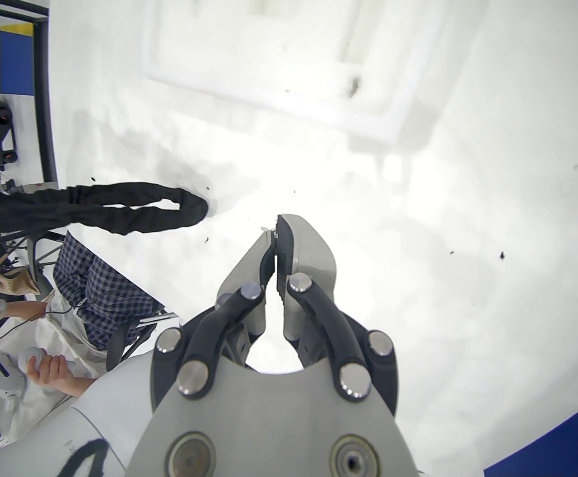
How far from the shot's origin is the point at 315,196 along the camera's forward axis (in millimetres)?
249

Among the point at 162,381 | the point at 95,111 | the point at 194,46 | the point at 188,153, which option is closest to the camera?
the point at 162,381

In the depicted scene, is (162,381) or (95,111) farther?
(95,111)

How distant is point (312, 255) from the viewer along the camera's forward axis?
3.83 inches

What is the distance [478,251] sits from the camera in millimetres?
195

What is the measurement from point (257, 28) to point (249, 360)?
479 mm

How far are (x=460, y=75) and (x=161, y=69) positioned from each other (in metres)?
0.30

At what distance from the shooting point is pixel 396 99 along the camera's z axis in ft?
0.52

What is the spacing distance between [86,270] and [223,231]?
71.6 centimetres

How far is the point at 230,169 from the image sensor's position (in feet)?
0.94

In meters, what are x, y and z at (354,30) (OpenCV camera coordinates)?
(0.061, -0.161, 0.162)

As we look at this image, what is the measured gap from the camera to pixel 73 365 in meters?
0.67

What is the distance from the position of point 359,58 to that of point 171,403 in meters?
0.23

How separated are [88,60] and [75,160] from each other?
0.695 feet

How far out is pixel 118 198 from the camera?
0.28 metres

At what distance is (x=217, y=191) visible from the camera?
1.008ft

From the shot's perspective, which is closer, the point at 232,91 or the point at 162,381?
the point at 162,381

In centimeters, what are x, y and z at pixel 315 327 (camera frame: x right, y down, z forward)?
(1.3, 3.5, 7.7)

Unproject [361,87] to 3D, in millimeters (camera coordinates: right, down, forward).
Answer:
(68, -117, 170)

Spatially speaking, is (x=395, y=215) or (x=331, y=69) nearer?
(x=331, y=69)

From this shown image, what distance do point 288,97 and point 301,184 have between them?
3.58 inches

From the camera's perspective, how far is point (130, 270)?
1.566ft

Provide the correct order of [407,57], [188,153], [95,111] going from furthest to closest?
1. [95,111]
2. [188,153]
3. [407,57]
